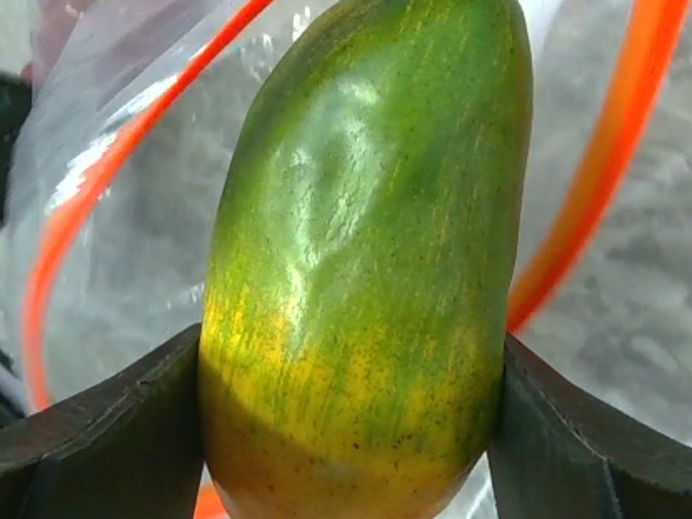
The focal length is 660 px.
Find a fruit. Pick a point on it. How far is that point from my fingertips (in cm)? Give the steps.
Where the fingertips would meet: at (346, 343), depth ≈ 14.9 cm
Fruit: at (362, 256), depth ≈ 10.7 cm
Forward = object depth − fingertip depth = 10.7 − 14.9 = -4.2 cm
Right of the fingertips ≈ 0.4 cm
Down from the fingertips ≈ -1.9 cm
Straight-line distance = √(forward² + right² + down²) = √((-4.2)² + 0.4² + (-1.9)²) = 4.6 cm
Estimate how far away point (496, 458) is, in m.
0.127
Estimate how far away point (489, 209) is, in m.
0.113
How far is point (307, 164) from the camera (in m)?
0.110
